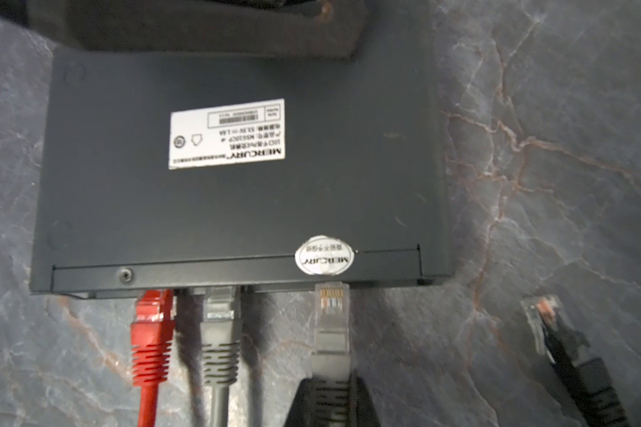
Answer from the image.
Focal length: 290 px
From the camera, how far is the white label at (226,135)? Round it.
0.11 m.

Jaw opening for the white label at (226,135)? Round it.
0.02 m.

